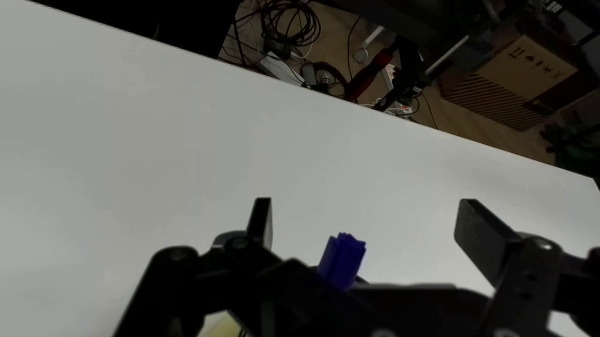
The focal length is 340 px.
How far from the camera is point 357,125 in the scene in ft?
1.203

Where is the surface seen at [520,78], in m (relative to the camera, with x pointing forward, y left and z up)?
(1.951, -1.236, 0.522)

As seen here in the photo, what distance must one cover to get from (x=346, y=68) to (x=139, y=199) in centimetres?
158.9

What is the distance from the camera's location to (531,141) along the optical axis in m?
2.396

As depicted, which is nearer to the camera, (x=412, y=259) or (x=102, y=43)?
(x=102, y=43)

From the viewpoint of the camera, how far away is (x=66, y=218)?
20.0 centimetres

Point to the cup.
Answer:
[224, 326]

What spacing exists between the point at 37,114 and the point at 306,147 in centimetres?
19.9

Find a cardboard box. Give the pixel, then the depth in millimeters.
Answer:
(525, 70), 1903 millimeters

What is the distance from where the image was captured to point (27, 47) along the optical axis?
0.234 meters

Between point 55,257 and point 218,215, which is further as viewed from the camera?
point 218,215

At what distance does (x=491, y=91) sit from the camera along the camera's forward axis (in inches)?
79.81

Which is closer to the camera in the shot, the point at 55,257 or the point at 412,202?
the point at 55,257

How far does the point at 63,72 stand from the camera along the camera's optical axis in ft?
0.782

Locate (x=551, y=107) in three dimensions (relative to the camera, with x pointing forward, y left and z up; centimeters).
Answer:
(219.1, -158.8, 39.8)

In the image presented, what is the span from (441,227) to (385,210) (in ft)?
0.242

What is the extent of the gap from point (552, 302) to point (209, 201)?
20.7 cm

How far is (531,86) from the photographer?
2008 mm

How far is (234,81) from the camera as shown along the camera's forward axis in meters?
0.310
